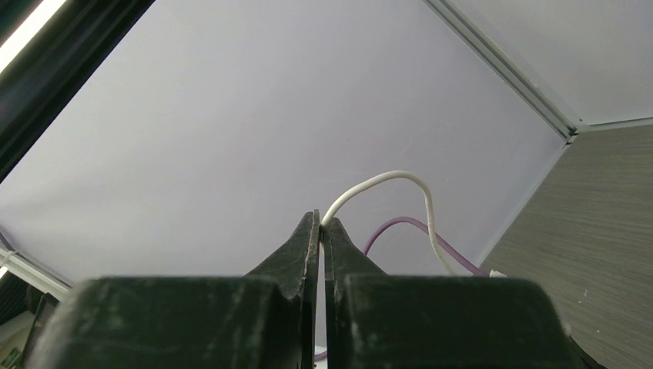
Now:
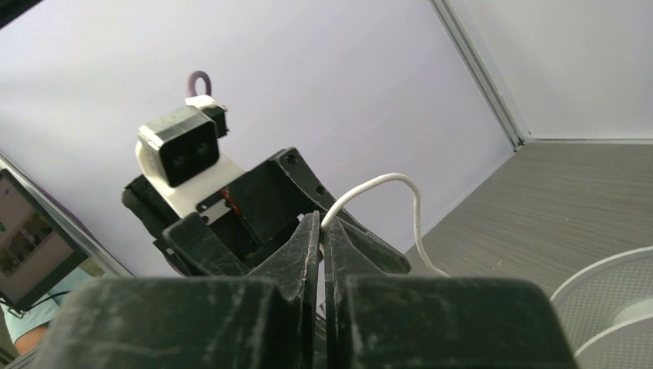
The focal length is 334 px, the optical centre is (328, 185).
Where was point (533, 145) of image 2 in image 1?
[588, 134]
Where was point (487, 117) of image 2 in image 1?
[524, 113]
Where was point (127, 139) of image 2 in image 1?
[156, 228]
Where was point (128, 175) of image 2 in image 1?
[165, 263]
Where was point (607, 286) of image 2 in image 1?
out of view
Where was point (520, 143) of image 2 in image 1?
[571, 133]
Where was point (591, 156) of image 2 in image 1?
out of view
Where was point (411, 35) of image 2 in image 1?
[420, 49]
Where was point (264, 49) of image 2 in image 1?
[269, 105]
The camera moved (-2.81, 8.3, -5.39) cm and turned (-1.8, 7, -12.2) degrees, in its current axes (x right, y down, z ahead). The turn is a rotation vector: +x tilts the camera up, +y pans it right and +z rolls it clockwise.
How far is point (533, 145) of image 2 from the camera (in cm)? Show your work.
Match in image 1: (588, 134)
Lens distortion: small
With the camera's turn undone = (588, 134) rotated by (1.8, -7, 12.2) degrees = (534, 176)
Disparity in y = 176 - 145 = 31 px
Pixels from centre = 176 - 185 = -9 px
Depth = (focal length * move down - pixels from centre * move ahead) / disparity = (334 * 8.3 - (-9) * (-5.39)) / 31 = (2772.2 - 48.51) / 31 = 2723.69 / 31 = 87.9 cm
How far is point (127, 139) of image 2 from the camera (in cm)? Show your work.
Match in image 1: (156, 228)
Lens distortion: small
With the camera's turn undone = (156, 228) rotated by (1.8, -7, 12.2) degrees = (97, 176)
Disparity in y = 176 - 139 = 37 px
Pixels from centre = 176 - 185 = -9 px
Depth = (focal length * move down - pixels from centre * move ahead) / disparity = (334 * 8.3 - (-9) * (-5.39)) / 37 = (2772.2 - 48.51) / 37 = 2723.69 / 37 = 73.6 cm
